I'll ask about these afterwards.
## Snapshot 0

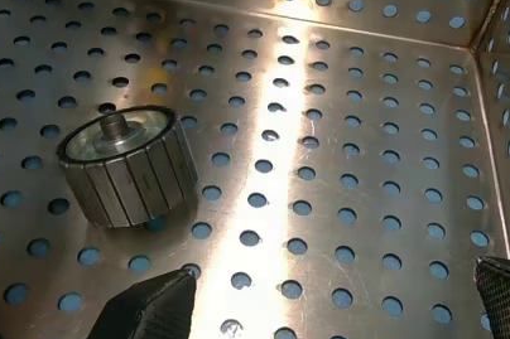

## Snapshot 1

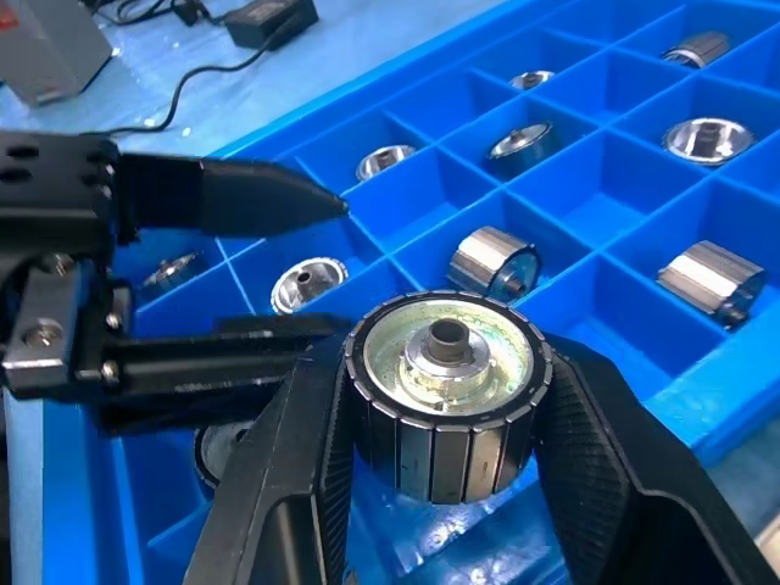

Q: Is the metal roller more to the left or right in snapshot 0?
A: Left
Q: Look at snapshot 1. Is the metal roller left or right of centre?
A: Right
